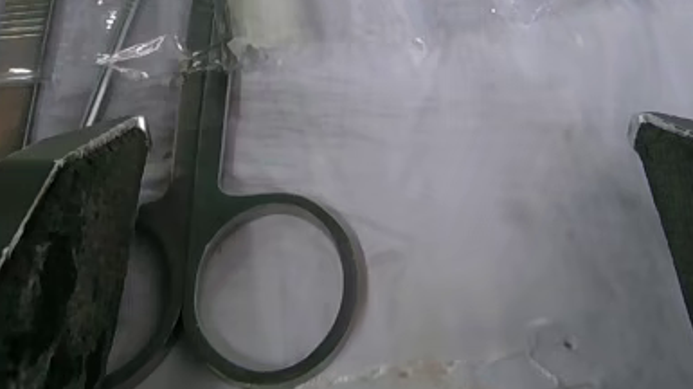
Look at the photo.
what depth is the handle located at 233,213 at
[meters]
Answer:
0.101
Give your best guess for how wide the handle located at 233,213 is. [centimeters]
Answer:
2.4
